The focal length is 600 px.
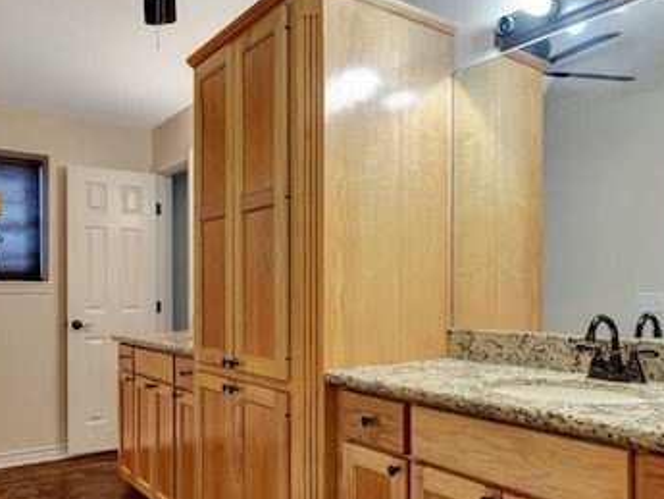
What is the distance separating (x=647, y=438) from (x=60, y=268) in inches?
161

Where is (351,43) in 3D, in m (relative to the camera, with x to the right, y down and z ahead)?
(0.06, -0.63, 1.89)

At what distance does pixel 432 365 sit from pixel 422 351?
0.09 metres

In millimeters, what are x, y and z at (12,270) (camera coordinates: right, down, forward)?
(-2226, 157, 4251)

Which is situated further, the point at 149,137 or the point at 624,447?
the point at 149,137

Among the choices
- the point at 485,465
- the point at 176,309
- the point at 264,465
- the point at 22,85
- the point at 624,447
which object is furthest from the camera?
the point at 176,309

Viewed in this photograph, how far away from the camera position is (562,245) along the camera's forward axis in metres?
1.91

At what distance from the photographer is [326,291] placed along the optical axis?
5.81 ft

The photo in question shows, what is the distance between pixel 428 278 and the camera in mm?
2033

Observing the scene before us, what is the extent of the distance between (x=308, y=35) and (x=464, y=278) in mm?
940

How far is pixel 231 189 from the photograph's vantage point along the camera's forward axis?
214cm

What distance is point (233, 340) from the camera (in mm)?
2090

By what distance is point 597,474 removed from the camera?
3.62ft

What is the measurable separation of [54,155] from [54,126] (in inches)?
8.1

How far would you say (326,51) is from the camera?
5.97 ft

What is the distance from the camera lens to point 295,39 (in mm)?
1855

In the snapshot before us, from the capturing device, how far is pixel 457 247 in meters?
2.09

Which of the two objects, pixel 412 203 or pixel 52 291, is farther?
pixel 52 291

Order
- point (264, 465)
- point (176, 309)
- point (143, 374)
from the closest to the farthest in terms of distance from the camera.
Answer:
point (264, 465), point (143, 374), point (176, 309)

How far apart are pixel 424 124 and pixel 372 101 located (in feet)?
0.78

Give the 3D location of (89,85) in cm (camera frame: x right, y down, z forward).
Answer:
(-151, -101, 385)

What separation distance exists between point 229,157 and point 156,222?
8.58ft
